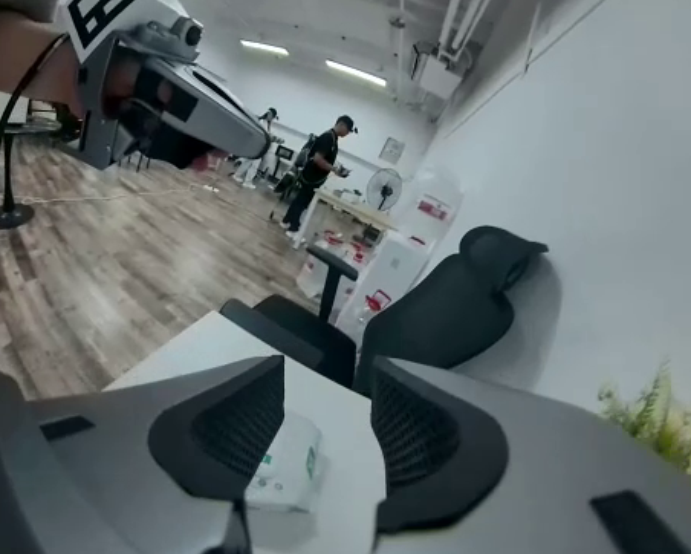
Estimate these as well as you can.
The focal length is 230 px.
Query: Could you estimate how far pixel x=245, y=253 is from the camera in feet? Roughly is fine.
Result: 7 ft.
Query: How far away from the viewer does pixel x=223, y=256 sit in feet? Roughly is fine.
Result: Depth: 6 ft.
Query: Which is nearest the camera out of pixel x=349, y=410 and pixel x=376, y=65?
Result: pixel x=349, y=410
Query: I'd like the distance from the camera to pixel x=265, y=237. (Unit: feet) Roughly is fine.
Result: Estimated at 9 ft.
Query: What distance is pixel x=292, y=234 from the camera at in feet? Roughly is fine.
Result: 10 ft from the camera.
